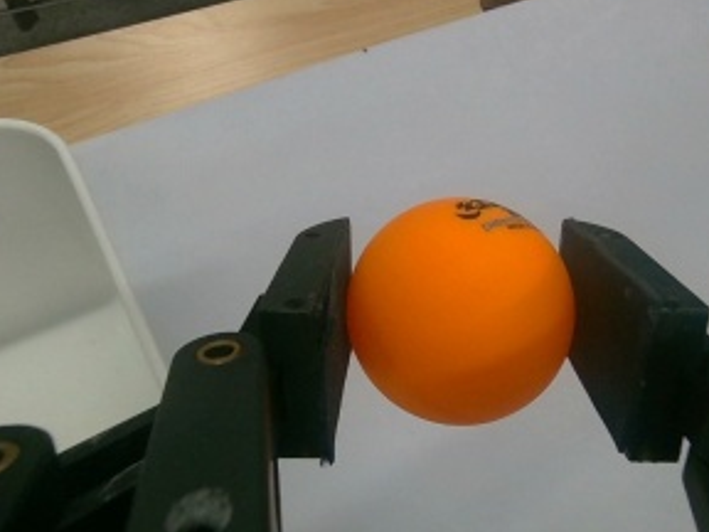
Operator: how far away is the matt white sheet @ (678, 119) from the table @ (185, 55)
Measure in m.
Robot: 0.325
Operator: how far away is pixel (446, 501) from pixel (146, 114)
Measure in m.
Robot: 0.267
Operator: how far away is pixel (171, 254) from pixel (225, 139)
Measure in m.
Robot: 0.075
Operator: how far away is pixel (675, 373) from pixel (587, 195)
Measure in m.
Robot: 0.249
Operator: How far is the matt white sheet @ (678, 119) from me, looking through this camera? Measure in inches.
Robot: 13.1
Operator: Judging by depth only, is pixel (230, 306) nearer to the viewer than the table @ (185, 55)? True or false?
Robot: true
